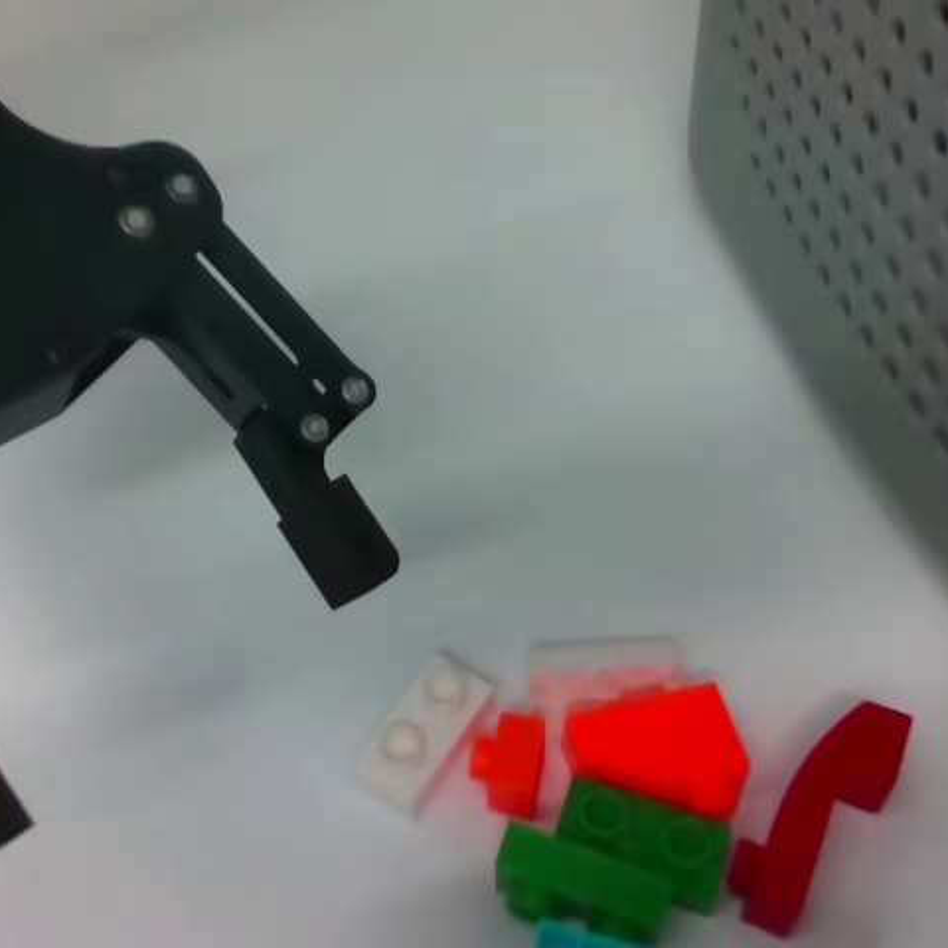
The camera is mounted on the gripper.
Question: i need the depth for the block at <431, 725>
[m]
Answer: about 0.247 m

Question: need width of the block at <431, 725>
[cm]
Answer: about 1.7 cm

